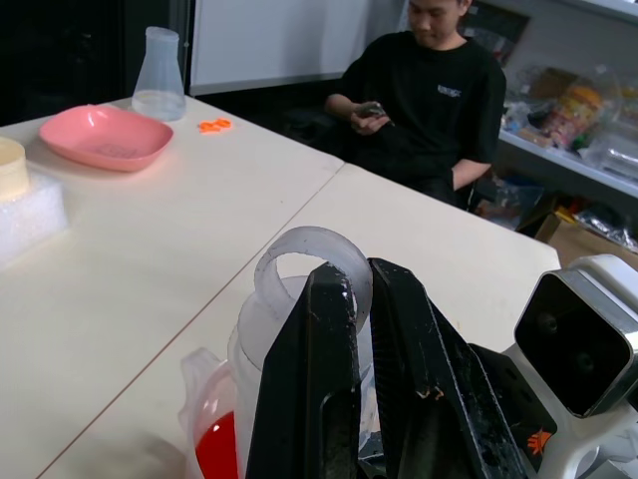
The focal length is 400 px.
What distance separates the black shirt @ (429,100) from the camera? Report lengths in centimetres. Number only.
115.6

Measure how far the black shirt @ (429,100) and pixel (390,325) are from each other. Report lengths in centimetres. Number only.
121.0

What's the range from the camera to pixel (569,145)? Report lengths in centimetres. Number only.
143.1

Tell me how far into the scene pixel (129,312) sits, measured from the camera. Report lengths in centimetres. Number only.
34.4

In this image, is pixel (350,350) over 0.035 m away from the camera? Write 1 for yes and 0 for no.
1

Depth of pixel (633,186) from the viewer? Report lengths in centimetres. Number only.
127.6

